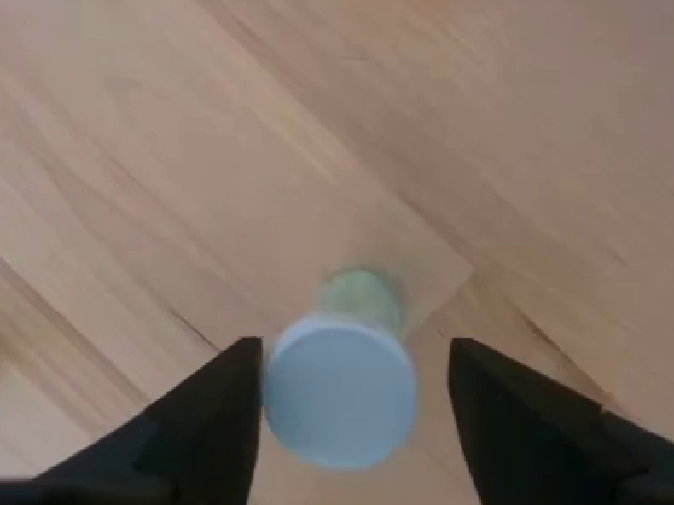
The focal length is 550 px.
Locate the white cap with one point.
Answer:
(278, 389)

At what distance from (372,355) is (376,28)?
91 mm

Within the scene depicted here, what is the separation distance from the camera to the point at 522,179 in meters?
0.145

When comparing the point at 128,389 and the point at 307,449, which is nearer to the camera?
the point at 307,449

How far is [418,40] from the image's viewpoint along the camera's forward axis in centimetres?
14.2

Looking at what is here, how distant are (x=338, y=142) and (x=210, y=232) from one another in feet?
0.143

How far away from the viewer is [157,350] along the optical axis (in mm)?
162

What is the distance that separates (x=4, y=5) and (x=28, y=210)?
0.057 metres

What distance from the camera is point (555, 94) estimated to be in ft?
0.464

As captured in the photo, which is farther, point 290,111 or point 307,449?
point 290,111

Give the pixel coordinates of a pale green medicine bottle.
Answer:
(340,381)

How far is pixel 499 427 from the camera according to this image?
85 mm

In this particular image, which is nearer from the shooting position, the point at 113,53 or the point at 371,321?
the point at 371,321

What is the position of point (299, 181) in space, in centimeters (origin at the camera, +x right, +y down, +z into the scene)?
(-1.0, -1.9, 15.0)

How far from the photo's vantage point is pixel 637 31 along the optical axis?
138 mm

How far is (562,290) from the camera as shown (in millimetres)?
148

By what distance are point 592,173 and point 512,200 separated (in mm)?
21

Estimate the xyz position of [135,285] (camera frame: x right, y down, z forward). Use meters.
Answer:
(-0.059, 0.010, 0.159)

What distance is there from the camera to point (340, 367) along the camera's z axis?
0.092m
